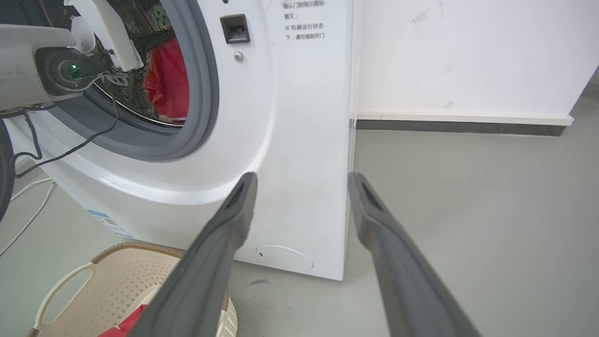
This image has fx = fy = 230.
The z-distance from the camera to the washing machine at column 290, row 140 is 9.5 inches.
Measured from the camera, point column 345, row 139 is 9.0 inches away.
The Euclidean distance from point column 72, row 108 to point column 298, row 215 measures 15.6 inches.
